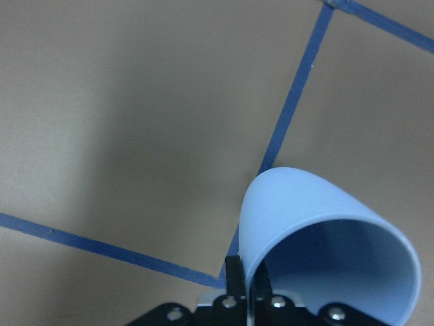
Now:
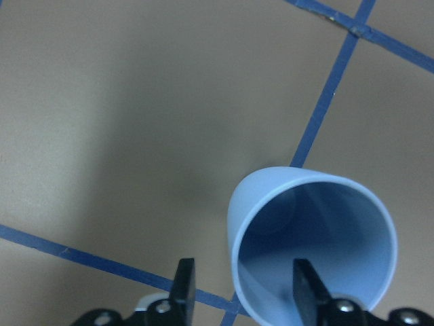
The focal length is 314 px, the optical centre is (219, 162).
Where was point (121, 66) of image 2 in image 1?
[86, 27]
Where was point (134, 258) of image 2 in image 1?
[116, 235]
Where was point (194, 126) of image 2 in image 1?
[170, 89]
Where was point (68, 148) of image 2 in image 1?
[36, 120]
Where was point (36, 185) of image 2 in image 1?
[6, 162]
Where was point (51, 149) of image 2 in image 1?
[19, 121]
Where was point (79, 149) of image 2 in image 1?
[48, 120]
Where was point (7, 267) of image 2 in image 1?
out of view
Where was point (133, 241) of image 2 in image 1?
[114, 217]
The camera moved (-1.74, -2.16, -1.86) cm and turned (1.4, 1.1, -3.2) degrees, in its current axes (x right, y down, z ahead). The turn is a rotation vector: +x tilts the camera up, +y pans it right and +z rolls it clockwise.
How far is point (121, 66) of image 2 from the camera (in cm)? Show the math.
Match in image 1: (86, 27)
Lens distortion: small
With the camera's turn undone = (86, 27) rotated by (-1.4, -1.1, 3.2) degrees = (88, 28)
Disparity in y = 28 - 66 = -38 px
Pixels from centre = 28 - 162 = -134 px
Depth = (focal length * move down - pixels from centre * move ahead) / disparity = (314 * (-2.16) - (-134) * (-1.86)) / (-38) = (-678.24 - 249.24) / (-38) = -927.48 / (-38) = 24.4 cm
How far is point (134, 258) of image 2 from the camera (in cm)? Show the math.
Match in image 1: (116, 235)
Lens distortion: small
With the camera's turn undone = (116, 235) rotated by (-1.4, -1.1, 3.2) degrees = (104, 238)
Disparity in x = 104 - 134 = -30 px
Pixels from centre = 104 - 219 = -115 px
Depth = (focal length * move right - pixels from centre * move ahead) / disparity = (314 * (-1.74) - (-115) * (-1.86)) / (-30) = (-546.36 - 213.9) / (-30) = -760.26 / (-30) = 25.3 cm
